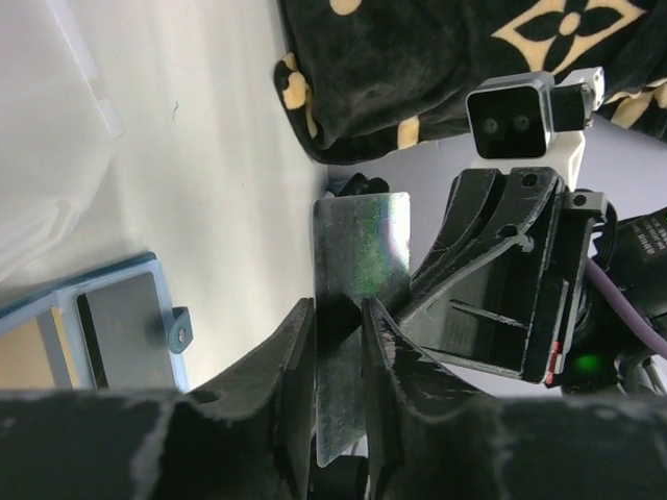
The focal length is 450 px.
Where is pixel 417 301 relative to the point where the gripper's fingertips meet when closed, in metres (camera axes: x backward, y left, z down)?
(-0.020, -0.030, 0.000)

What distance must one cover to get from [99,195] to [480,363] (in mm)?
227

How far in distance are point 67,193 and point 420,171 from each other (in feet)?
2.00

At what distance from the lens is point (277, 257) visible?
49.1 cm

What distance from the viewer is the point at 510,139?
0.811ft

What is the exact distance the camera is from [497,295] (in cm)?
21.1

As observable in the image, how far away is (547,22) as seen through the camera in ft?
1.55

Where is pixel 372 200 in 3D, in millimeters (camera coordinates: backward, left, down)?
(-152, -13, -17)

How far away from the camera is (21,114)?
171mm

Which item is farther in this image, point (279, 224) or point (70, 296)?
point (279, 224)

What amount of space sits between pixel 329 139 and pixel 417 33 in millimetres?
166

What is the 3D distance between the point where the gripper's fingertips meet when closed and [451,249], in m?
0.08

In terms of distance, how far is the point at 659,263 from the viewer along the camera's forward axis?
241 millimetres

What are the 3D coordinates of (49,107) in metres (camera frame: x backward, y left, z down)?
(-0.167, 0.105, -0.052)

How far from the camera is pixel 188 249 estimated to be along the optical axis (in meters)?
0.34

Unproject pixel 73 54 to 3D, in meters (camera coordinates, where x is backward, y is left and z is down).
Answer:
(-0.158, 0.090, -0.068)

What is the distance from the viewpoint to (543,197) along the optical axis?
20.5 centimetres

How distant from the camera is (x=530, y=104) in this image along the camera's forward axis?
0.759ft

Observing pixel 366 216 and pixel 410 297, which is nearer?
pixel 366 216

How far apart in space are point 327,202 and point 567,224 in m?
0.14

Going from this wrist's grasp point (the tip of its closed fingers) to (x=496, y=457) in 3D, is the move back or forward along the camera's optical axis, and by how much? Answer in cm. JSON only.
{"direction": "back", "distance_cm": 11.1}

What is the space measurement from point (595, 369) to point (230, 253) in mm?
292

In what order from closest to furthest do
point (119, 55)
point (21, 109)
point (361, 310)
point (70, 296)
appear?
1. point (361, 310)
2. point (21, 109)
3. point (70, 296)
4. point (119, 55)

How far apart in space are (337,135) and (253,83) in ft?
0.50

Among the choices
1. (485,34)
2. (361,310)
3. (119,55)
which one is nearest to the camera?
(361,310)

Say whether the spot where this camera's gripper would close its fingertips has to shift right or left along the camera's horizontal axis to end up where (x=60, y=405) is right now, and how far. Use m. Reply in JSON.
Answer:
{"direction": "left", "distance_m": 0.022}
